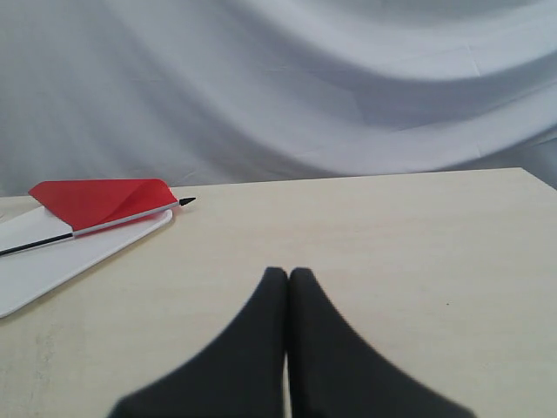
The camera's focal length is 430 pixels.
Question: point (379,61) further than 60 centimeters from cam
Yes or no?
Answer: yes

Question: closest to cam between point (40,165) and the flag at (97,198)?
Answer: flag at (97,198)

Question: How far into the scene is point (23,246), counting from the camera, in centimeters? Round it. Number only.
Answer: 54

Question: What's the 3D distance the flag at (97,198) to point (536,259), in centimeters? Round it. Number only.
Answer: 56

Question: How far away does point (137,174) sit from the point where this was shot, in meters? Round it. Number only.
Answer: 1.18

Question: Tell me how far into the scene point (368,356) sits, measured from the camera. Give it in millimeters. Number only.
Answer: 74

